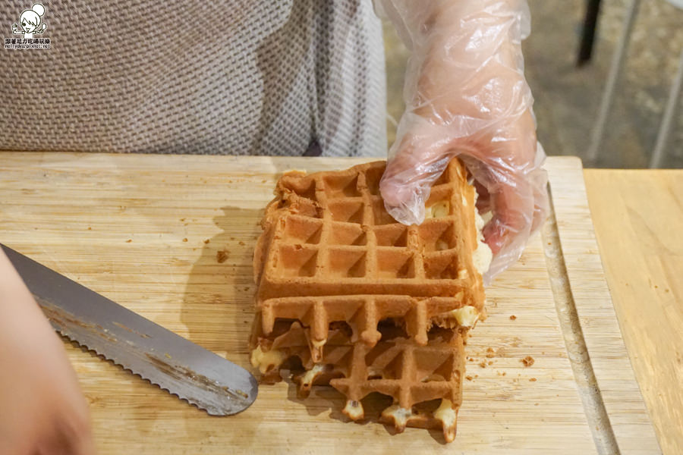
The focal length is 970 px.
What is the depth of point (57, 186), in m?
0.67
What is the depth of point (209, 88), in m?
0.67
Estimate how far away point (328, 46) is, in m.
0.68
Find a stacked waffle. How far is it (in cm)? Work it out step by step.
Position in the image: (370, 292)
Edge pixels: (302, 174), (452, 437)
Span in pixels = √((452 - 302)² + (437 - 174)²) = 303 px
Actual span ≈ 17.0 cm
Depth = focal length · actual span / span in pixels = 970 · 17.0 / 303 = 54.4 cm
